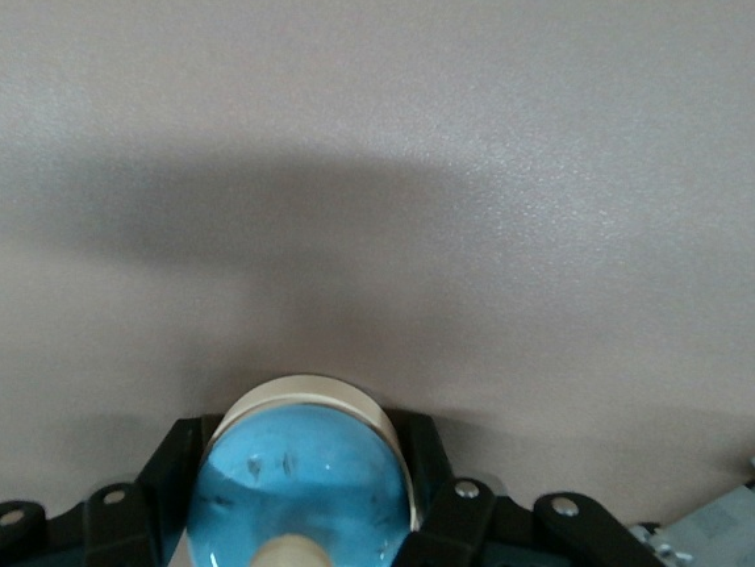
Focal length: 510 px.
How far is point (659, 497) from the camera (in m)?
0.147
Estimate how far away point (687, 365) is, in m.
0.142
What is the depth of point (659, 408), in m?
0.144
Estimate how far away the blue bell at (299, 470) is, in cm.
12.8
